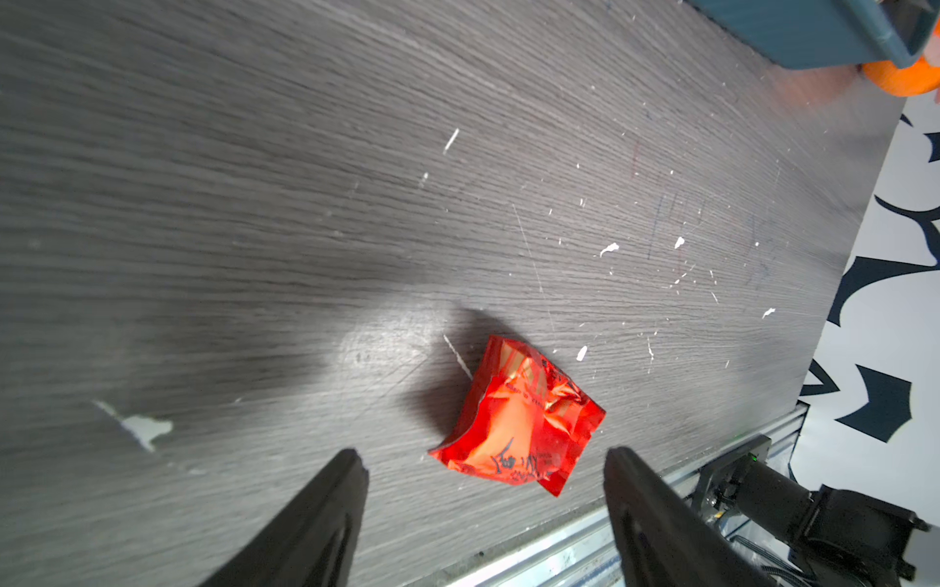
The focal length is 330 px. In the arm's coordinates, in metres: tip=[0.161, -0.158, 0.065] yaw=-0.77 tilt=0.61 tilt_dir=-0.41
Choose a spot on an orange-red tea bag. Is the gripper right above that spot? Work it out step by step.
Orange-red tea bag: pixel (530, 420)
Spot straight below the gripper: (408, 385)
Error right in the picture ≈ 0.042 m
Error up in the picture ≈ -0.014 m
Picture right, in the arm's axes = (cos(yaw), sin(yaw)) = (cos(-0.77), sin(-0.77)) = (0.718, -0.696)
Picture up, in the arm's axes = (-sin(yaw), cos(yaw)) = (0.696, 0.718)
Move = error right · picture right + error up · picture up = 0.042 · (0.718, -0.696) + (-0.014) · (0.696, 0.718) = (0.020, -0.039) m
Target = tip + move = (0.161, -0.158) + (0.020, -0.039) = (0.181, -0.197) m
Length of the move = √(0.020² + (-0.039)²) = 0.044 m
Lined up (within 0.02 m)? 0.044 ≥ 0.02, so no
